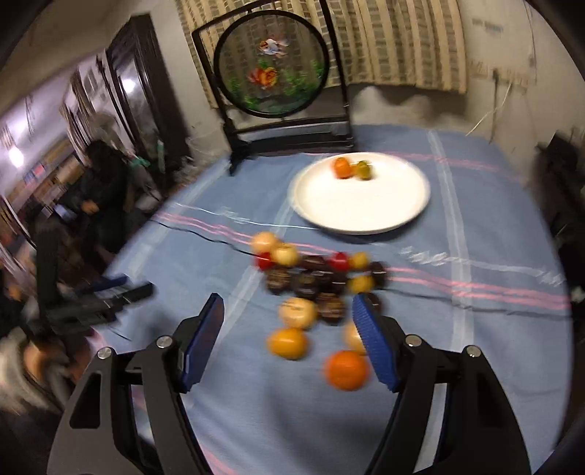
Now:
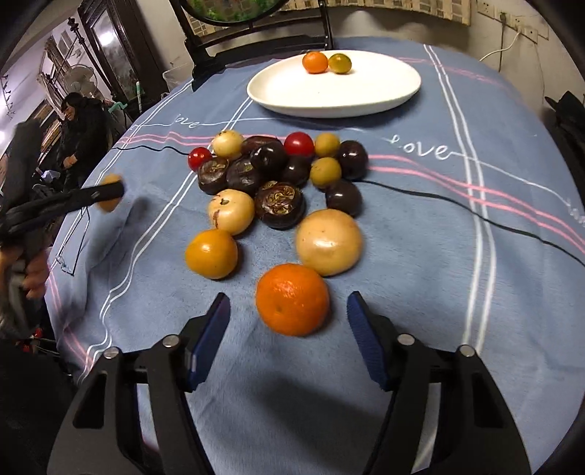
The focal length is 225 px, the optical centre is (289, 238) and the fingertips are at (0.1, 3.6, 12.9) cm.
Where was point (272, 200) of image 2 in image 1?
[328, 308]
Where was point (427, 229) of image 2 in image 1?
[427, 320]
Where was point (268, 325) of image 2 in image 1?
[335, 385]
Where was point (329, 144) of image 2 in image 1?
[362, 265]
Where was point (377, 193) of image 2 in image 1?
[394, 298]
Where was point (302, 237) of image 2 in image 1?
[348, 332]
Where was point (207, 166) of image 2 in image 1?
[272, 274]
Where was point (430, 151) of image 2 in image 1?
[434, 257]
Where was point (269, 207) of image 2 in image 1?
[327, 313]
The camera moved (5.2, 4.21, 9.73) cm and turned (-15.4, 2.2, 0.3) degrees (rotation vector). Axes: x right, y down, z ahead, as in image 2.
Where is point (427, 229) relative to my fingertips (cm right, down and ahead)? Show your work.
Same point in image 1: (427, 320)
Lens distortion: too large to triangulate
Depth by eye ≈ 14.8 cm
Right of the camera ≈ 10.4 cm
Down from the camera ≈ -0.7 cm
Offset = (right, down, depth) - fingertips = (10.4, -0.7, 14.8) - (0.1, 3.6, 12.9) = (10.3, -4.3, 1.9) cm
Would closing now pinch that exact spot? no
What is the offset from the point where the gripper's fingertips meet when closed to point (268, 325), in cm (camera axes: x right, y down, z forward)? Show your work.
Same point in image 1: (335, 385)
Lens distortion: too large to triangulate
Depth by eye ≈ 12.9 cm
Right of the camera ≈ -1.3 cm
Down from the camera ≈ 5.3 cm
Offset = (right, down, depth) - fingertips = (-1.3, 5.3, 12.9) - (0.1, 3.6, 12.9) = (-1.4, 1.7, 0.0) cm
Would closing now pinch that exact spot? maybe
